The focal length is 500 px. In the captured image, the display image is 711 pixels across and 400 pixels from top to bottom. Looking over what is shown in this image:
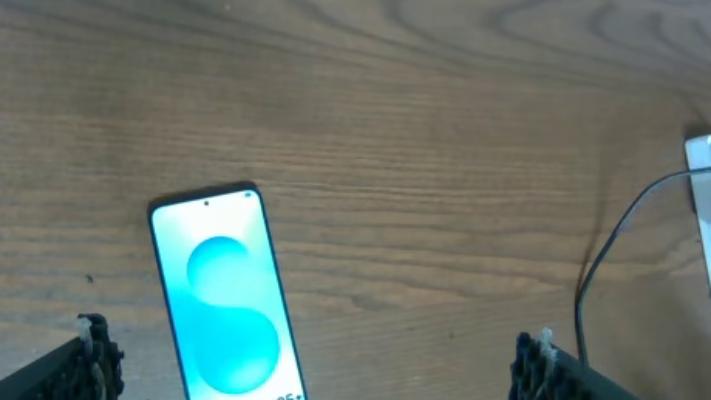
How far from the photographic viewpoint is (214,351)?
1.023 ft

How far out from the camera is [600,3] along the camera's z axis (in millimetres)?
537

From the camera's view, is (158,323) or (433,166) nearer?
(158,323)

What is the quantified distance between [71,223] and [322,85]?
19.9 centimetres

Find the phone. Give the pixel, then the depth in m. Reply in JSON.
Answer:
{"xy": [226, 317], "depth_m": 0.318}

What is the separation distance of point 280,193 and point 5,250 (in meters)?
0.17

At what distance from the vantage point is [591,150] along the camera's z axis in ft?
1.64

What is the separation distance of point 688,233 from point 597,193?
0.427 ft

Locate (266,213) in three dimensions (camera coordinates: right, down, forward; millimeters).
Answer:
(-63, 10, 348)

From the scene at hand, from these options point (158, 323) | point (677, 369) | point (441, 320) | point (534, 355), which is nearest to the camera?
point (534, 355)

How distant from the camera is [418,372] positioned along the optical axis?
384 mm

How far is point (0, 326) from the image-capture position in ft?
0.89

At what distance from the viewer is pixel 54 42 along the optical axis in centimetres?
30.2

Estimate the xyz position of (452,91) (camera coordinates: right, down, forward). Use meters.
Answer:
(0.081, -0.093, 0.435)

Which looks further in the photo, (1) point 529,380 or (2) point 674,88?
(2) point 674,88

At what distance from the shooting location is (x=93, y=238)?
0.978ft

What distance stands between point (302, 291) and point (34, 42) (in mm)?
237

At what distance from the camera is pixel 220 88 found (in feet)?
1.13
